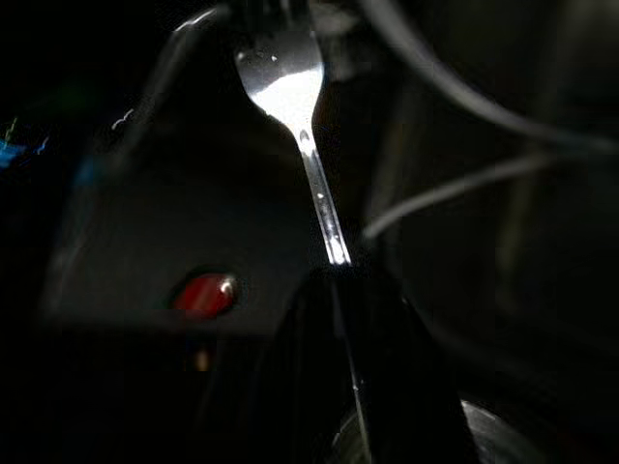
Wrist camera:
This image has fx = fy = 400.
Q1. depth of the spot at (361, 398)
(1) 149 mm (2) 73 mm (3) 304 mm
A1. (2)

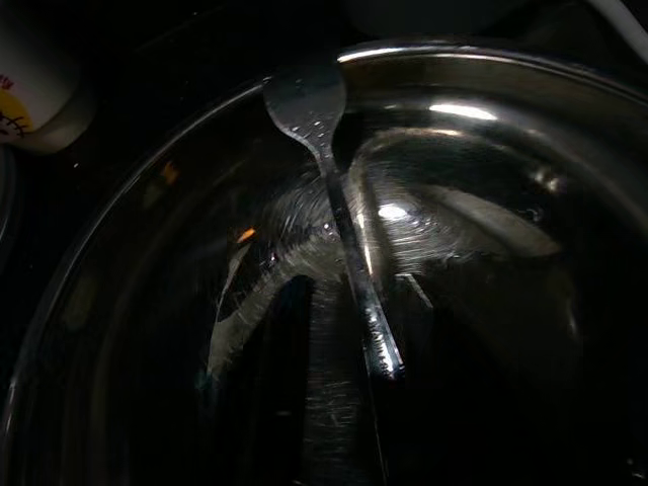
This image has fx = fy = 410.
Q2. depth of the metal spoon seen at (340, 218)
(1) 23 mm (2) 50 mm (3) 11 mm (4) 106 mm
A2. (4)

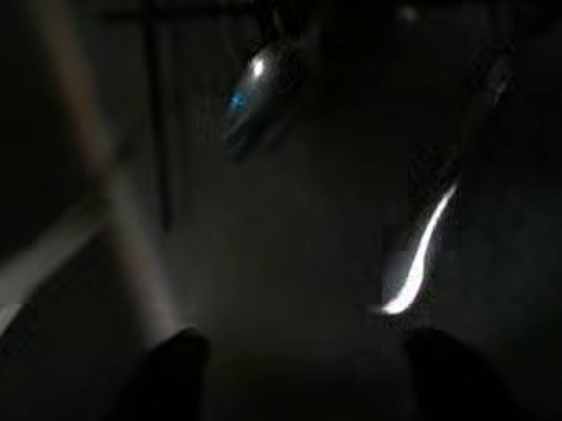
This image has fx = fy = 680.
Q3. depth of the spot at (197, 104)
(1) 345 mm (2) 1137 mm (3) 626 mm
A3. (1)

